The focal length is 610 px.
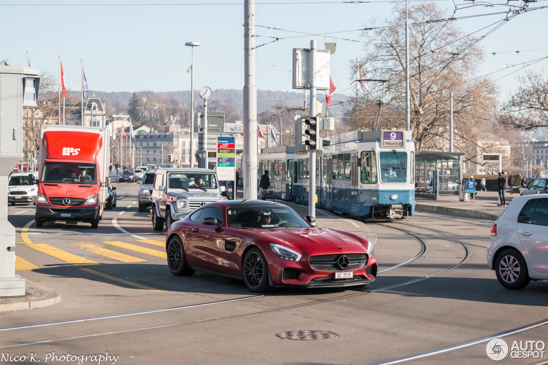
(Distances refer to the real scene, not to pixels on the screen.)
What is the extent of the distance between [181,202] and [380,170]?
848 centimetres

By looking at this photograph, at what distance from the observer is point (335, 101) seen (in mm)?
52188

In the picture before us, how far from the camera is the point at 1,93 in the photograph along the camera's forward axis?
28.2 feet

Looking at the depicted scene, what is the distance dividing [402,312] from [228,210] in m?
3.83

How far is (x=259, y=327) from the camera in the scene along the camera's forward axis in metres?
7.18

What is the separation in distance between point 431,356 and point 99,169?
1747 cm

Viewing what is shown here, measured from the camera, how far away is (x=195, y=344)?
6379mm

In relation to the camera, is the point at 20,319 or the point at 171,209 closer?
the point at 20,319

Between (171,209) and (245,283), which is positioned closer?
(245,283)

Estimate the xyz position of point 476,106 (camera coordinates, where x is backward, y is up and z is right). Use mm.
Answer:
(-51562, 6402, 17127)

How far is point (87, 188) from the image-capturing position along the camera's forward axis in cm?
2031

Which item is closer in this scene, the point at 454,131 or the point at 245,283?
the point at 245,283

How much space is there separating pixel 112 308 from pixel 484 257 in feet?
30.4

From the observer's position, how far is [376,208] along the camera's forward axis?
24.4 meters

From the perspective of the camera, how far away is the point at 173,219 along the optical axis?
18969 mm

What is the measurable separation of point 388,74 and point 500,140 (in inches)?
550

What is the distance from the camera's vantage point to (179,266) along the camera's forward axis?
1132cm

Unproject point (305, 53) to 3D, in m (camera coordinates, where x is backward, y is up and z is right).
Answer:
(-18.12, 3.83, 0.92)

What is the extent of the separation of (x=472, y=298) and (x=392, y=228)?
13290 millimetres

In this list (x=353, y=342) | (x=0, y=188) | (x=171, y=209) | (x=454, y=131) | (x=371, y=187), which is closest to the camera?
(x=353, y=342)

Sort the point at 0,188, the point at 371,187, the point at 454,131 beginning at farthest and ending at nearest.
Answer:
1. the point at 454,131
2. the point at 371,187
3. the point at 0,188

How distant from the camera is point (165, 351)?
20.0ft

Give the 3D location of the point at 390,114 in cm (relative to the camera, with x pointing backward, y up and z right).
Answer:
(-5284, 593, 1006)
